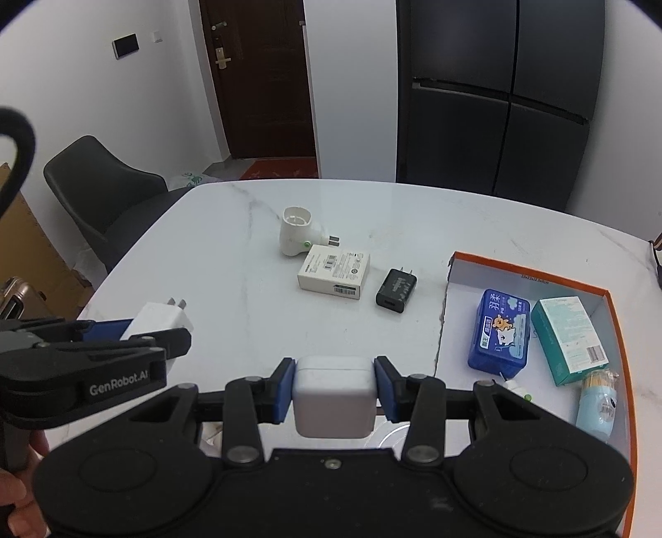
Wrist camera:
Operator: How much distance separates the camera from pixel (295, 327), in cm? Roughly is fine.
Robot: 34
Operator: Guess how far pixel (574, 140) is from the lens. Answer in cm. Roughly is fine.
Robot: 88
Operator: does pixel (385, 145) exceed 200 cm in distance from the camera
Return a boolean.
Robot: false
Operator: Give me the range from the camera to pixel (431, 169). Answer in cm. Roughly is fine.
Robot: 122
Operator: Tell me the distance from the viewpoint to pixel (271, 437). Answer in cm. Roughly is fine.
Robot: 26
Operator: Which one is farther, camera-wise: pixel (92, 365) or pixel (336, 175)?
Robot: pixel (336, 175)
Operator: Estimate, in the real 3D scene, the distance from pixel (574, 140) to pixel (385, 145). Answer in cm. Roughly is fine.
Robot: 85
